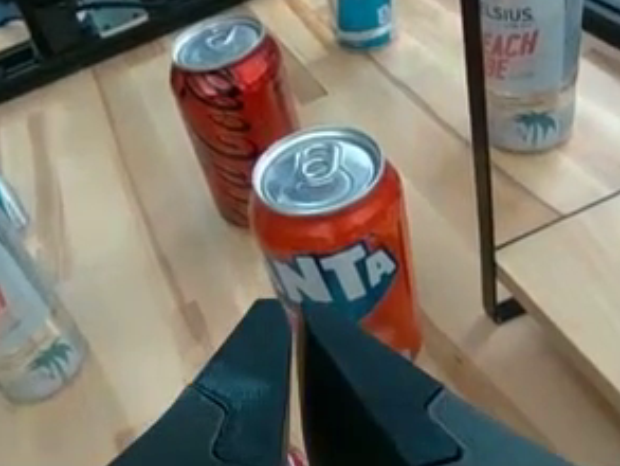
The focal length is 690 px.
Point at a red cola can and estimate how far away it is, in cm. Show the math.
Location: (231, 90)
Opposite edges: (190, 135), (290, 102)
Apparent size = sqrt((290 - 190)^2 + (135 - 102)^2) = 105 px
Physical size ≈ 6.1 cm
Depth = focal length * physical size / apparent size = 690 * 6.1 / 105 = 40.1 cm
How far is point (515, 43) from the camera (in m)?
0.38
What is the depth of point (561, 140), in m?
0.42
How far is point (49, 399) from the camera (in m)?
0.39
